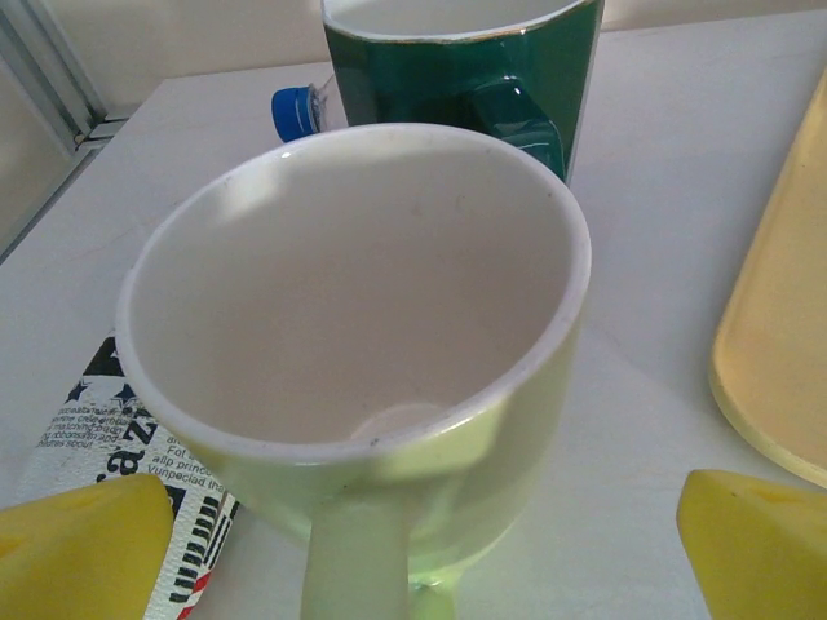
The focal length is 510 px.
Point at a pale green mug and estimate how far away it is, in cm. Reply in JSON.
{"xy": [363, 323], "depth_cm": 14.3}
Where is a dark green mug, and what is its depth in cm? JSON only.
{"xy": [465, 58], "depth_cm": 12.6}
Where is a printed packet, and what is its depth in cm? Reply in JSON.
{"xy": [116, 439], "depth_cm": 14.5}
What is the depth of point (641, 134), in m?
0.284
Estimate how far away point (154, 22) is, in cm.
40.0
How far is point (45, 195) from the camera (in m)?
0.365
